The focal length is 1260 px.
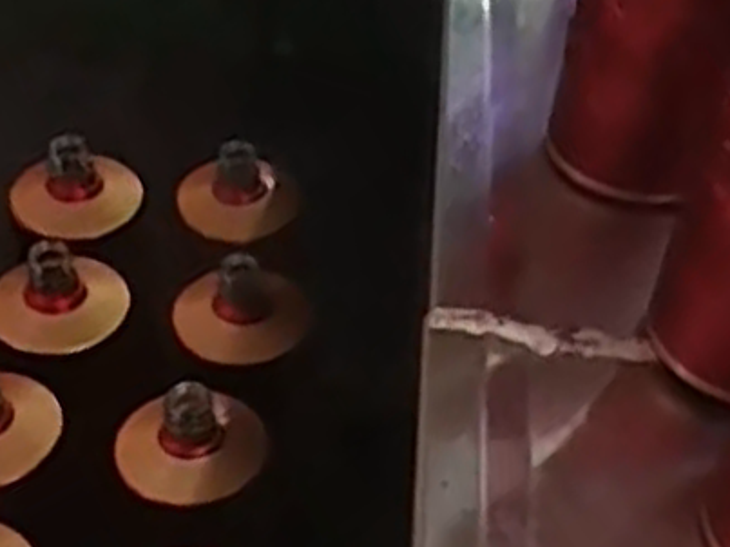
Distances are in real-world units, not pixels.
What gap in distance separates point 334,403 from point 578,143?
8.00 inches

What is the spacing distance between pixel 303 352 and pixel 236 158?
14.8cm

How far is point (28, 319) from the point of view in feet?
2.445

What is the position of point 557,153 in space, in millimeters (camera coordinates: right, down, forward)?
(89, -56, 583)

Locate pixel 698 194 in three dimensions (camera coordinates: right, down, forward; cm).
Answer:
(13.7, -3.3, 51.3)

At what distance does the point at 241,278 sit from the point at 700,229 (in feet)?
1.066

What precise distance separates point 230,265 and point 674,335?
314mm

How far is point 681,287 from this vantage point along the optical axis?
0.519 meters

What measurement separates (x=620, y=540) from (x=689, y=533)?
28 millimetres

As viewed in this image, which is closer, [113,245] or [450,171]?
[450,171]

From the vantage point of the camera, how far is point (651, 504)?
461 mm

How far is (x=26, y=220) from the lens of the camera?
0.816 metres

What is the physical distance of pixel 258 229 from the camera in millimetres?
815

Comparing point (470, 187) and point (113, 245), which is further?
point (113, 245)

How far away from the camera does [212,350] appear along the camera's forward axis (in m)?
0.746

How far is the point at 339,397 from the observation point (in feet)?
2.260

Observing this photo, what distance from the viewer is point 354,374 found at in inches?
27.16

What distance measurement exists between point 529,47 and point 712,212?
202 millimetres

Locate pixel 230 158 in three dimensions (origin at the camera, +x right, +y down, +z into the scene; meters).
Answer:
(-0.084, -0.072, 0.818)

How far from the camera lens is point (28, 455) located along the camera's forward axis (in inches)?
26.82
